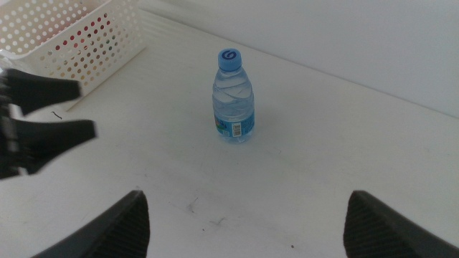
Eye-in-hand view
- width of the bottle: 6.0cm
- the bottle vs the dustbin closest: the bottle
